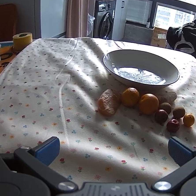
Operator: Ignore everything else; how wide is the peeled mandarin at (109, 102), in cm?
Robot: 4.1
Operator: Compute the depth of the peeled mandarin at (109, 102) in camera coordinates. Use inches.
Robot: 12.3
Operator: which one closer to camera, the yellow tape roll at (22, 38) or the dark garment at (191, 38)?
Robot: yellow tape roll
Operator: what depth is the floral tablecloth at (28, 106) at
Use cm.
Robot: 29.4
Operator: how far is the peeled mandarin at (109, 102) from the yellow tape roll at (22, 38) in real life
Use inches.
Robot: 17.6
